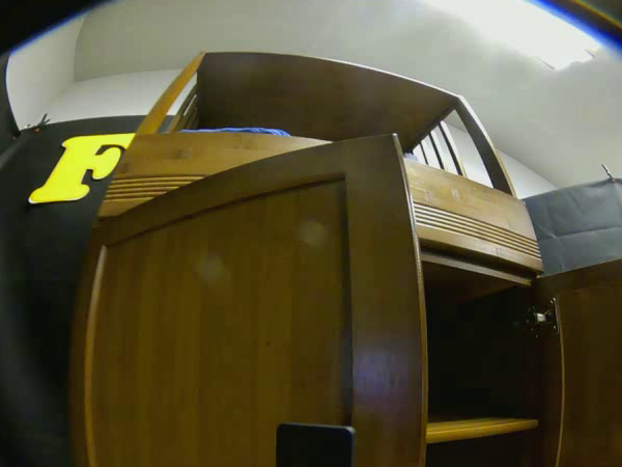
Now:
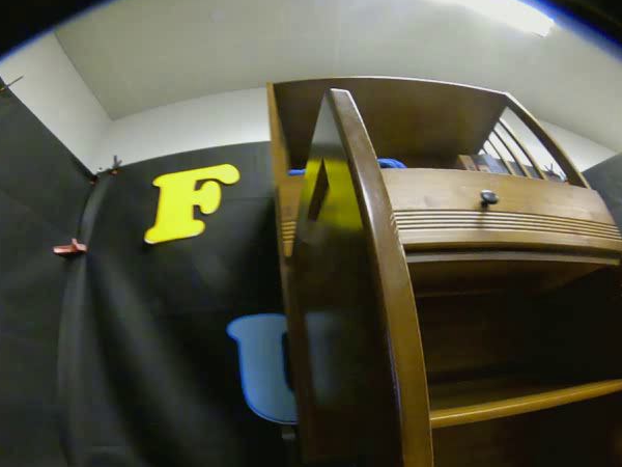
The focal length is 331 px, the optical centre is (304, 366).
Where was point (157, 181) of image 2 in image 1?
[66, 141]
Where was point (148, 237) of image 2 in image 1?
[33, 196]
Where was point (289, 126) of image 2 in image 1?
[205, 97]
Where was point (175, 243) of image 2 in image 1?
[54, 206]
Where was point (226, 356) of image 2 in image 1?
[62, 333]
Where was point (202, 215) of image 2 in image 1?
[91, 180]
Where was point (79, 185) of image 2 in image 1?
[1, 139]
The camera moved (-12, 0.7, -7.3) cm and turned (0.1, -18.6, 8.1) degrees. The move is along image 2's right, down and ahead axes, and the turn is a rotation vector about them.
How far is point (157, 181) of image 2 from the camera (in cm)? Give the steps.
In image 1: (66, 141)
Lens distortion: too large to triangulate
Estimated depth ~ 87.6 cm
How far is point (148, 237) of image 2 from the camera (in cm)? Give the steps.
In image 1: (33, 196)
Lens distortion: too large to triangulate
Estimated depth ~ 83.1 cm
